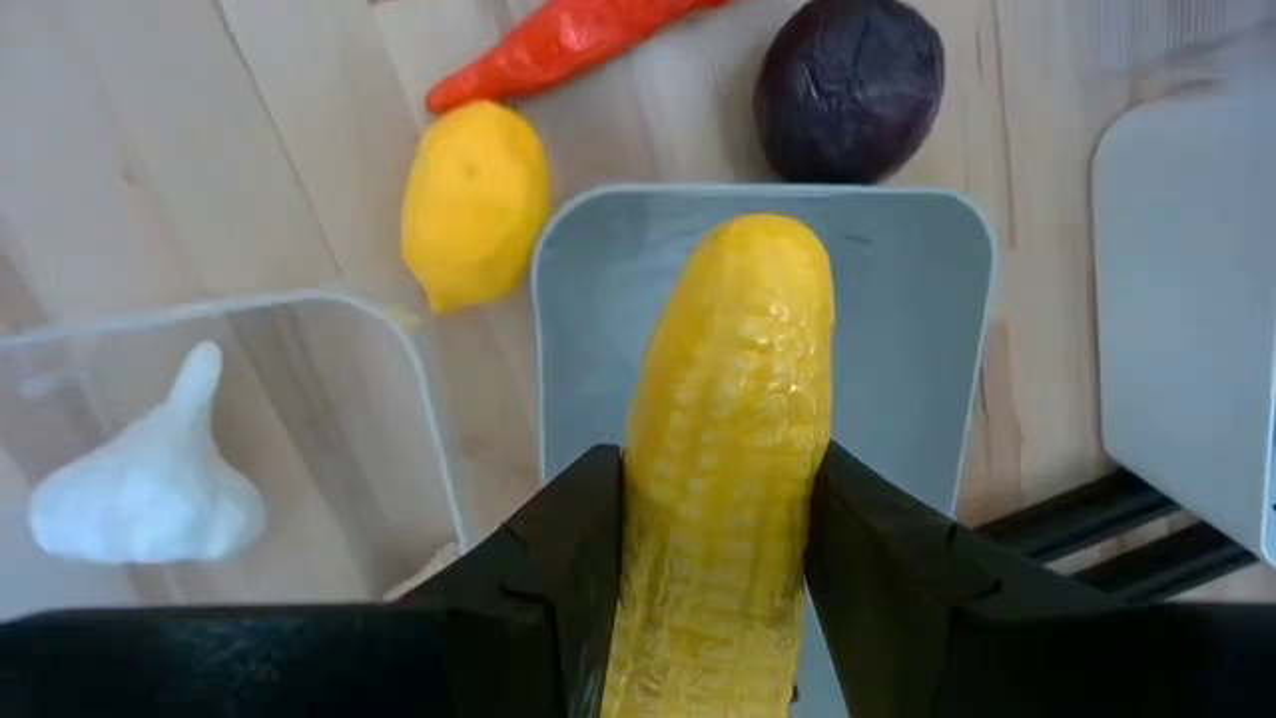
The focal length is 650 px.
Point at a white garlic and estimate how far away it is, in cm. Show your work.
Position in the image: (152, 497)
Opposite edges: (118, 434), (226, 557)
Size in pixels = √((226 − 118)² + (557 − 434)²) = 164 px
Physical size ≈ 5.1 cm
Distance from the camera = focal length × physical size / size in pixels = 650 × 5.1 / 164 = 20.2 cm
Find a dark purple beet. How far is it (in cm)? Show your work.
Position in the image: (848, 84)
Opposite edges: (754, 91), (942, 91)
Size in pixels = 942 − 754 = 188 px
Physical size ≈ 5.9 cm
Distance from the camera = focal length × physical size / size in pixels = 650 × 5.9 / 188 = 20.4 cm
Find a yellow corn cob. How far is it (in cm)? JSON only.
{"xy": [728, 399], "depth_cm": 8.9}
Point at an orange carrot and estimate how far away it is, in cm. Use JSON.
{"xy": [569, 40], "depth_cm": 20.3}
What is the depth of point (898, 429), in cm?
23.3
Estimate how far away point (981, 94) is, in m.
0.262
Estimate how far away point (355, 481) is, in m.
0.256
